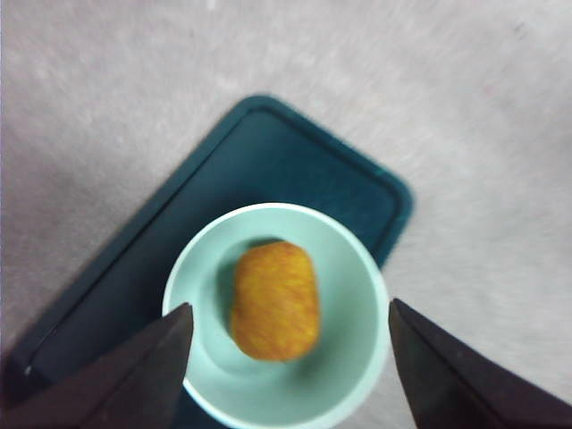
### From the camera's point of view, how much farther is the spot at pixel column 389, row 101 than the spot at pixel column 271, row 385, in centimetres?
about 11.1 centimeters

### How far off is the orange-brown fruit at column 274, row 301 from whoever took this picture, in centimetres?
about 23.1 centimeters

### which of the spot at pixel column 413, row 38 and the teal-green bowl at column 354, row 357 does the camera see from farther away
the spot at pixel column 413, row 38

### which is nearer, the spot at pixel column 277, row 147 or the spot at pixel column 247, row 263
the spot at pixel column 247, row 263

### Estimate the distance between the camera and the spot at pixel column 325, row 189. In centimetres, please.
about 31.5 centimeters

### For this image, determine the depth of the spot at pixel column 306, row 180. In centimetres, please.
about 31.6 centimeters

